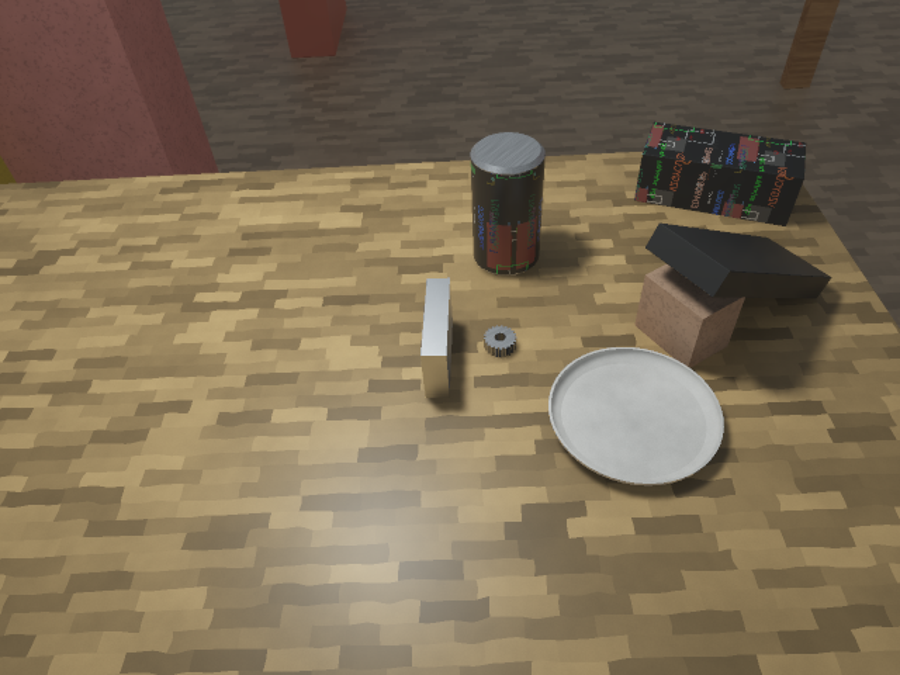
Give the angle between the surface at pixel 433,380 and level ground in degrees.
about 90 deg
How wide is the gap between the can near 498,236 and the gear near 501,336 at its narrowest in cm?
about 7.5 cm
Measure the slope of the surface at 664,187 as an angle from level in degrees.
about 90 deg
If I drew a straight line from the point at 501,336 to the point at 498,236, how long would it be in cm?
about 9.6 cm
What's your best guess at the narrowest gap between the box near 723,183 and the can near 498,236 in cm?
about 13.5 cm
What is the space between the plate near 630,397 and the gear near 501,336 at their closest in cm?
about 5.0 cm
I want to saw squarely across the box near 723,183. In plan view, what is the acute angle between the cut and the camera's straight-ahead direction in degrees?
about 21 deg
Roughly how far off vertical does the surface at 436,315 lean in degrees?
about 90 deg
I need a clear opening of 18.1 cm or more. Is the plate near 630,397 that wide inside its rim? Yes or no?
no
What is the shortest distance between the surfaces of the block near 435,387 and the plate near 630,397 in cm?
about 8.1 cm
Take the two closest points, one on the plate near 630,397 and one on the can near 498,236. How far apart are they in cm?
about 12.5 cm
